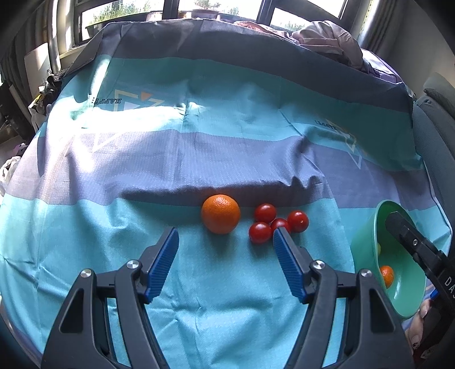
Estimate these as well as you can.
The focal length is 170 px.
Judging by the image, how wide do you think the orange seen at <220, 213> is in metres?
Around 0.043 metres, I'd say.
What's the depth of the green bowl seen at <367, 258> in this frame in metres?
I'd estimate 0.149 metres.
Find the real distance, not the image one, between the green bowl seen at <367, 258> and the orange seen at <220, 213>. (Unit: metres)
0.191 metres
